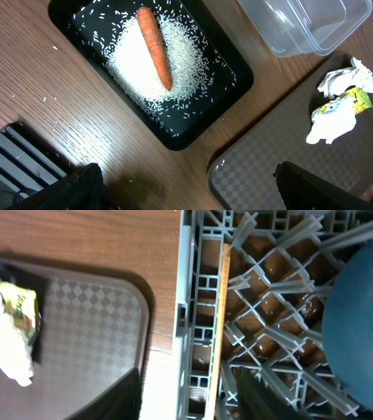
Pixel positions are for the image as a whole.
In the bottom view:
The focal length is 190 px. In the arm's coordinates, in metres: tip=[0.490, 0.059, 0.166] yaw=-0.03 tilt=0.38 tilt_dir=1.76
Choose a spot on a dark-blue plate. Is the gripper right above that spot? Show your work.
Dark-blue plate: pixel (350, 327)
Where the gripper would land: (195, 333)
Gap right in the picture ≈ 0.137 m
Gap up in the picture ≈ 0.021 m
Picture right, in the arm's axes = (cos(yaw), sin(yaw)) = (cos(-0.03), sin(-0.03)) = (1.000, -0.030)
Picture up, in the arm's axes = (-sin(yaw), cos(yaw)) = (0.030, 1.000)
Move = gap right × picture right + gap up × picture up = 0.137 × (1.000, -0.030) + 0.021 × (0.030, 1.000) = (0.138, 0.017) m
Goal = tip + move = (0.490, 0.059) + (0.138, 0.017) = (0.628, 0.076) m
Length of the move = √(0.138² + 0.017²) = 0.139 m
Lined up (within 0.02 m)? 0.139 ≥ 0.02, so no
